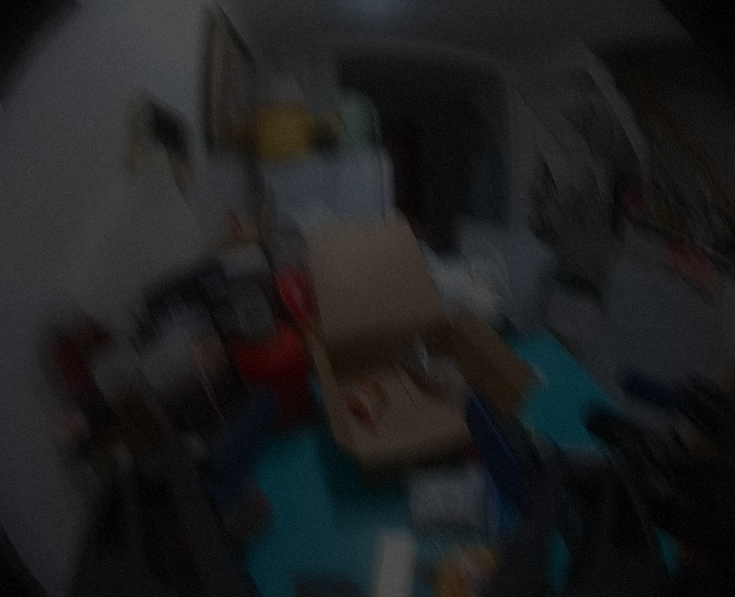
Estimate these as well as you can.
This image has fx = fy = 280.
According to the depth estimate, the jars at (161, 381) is two hundred five millimetres from the camera.
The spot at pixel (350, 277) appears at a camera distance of five hundred twenty millimetres.
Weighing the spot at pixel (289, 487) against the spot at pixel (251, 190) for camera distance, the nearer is the spot at pixel (289, 487).
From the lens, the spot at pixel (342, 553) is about two hundred thirty-three millimetres away.
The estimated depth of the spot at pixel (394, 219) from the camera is five hundred ninety-two millimetres.
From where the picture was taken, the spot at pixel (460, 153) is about two thousand seven hundred three millimetres away.
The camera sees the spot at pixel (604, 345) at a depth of five hundred eighty-two millimetres.
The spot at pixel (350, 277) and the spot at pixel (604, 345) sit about seven hundred twenty-three millimetres from each other.
